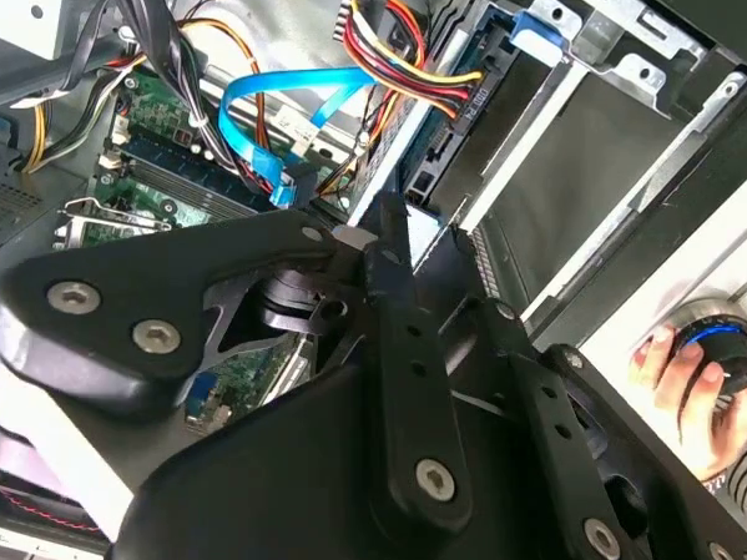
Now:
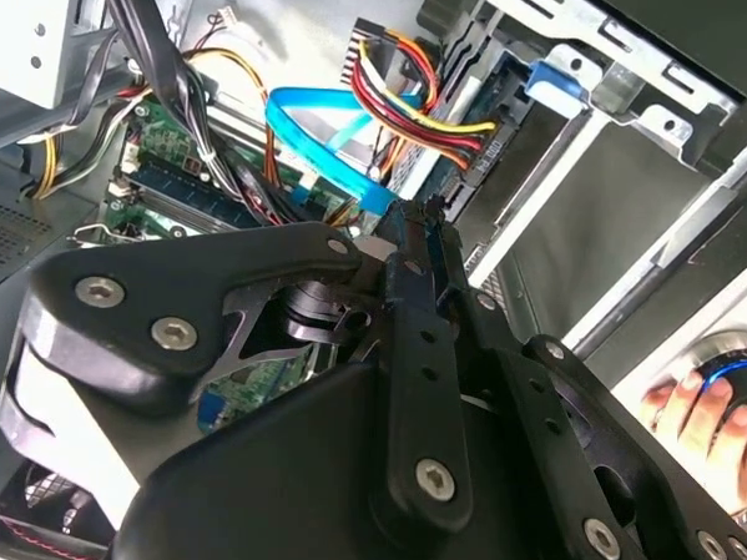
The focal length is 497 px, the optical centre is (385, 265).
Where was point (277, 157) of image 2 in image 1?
[268, 127]
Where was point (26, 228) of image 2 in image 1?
[16, 201]
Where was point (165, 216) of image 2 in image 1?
[155, 189]
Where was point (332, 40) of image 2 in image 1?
[320, 12]
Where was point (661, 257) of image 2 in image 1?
[638, 202]
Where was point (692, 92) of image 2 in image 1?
[665, 38]
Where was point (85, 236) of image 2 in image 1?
[75, 209]
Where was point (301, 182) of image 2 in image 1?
[293, 150]
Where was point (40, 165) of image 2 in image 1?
[28, 139]
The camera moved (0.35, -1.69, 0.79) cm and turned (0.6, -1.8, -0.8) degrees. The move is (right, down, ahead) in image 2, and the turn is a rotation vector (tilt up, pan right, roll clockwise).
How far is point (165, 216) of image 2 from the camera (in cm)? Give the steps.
Match in image 1: (155, 189)
Lens distortion: small
Corrected for the turn = (155, 189) rotated by (-0.6, 1.8, 0.8) degrees = (175, 192)
Shift in y = 192 - 216 = -24 px
Pixels from centre = 192 - 265 = -73 px
Depth = (focal length × move down - pixels from centre × move ahead) / shift = (497 × (-1.69) - (-73) × 0.79) / (-24) = (-839.93 - (-57.67)) / (-24) = -782.26 / (-24) = 32.6 cm
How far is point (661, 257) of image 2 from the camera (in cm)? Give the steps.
Match in image 1: (638, 202)
Lens distortion: small
Corrected for the turn = (638, 202) rotated by (-0.6, 1.8, 0.8) degrees = (658, 210)
Shift in y = 210 - 257 = -47 px
Pixels from centre = 210 - 265 = -55 px
Depth = (focal length × move down - pixels from centre × move ahead) / shift = (497 × (-1.69) - (-55) × 0.79) / (-47) = (-839.93 - (-43.45)) / (-47) = -796.48 / (-47) = 16.9 cm
